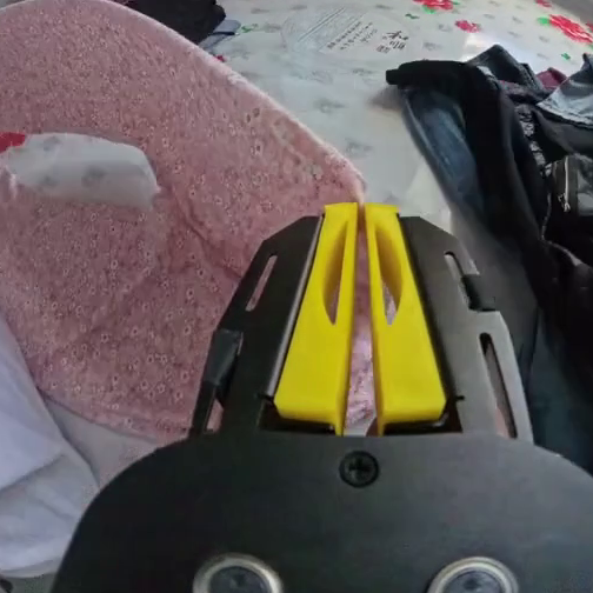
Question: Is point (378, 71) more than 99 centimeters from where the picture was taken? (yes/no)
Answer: No

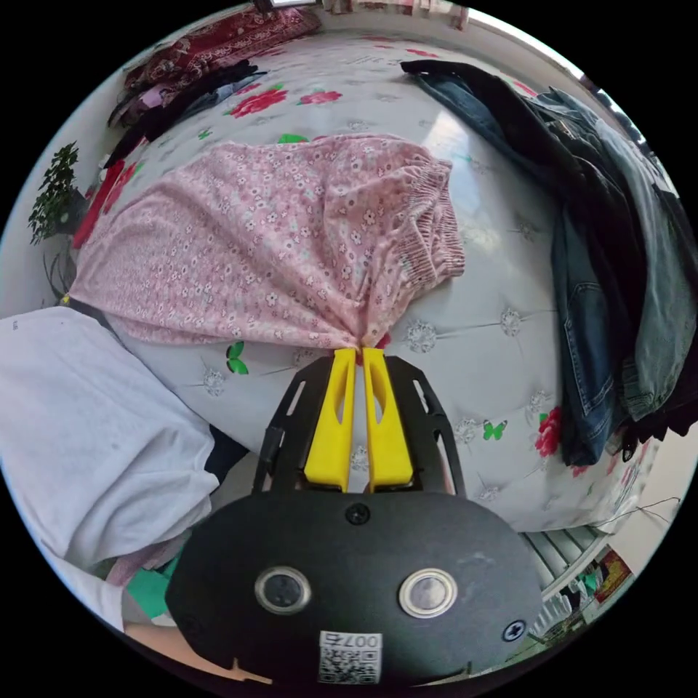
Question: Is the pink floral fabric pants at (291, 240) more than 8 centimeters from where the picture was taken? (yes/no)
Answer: Yes

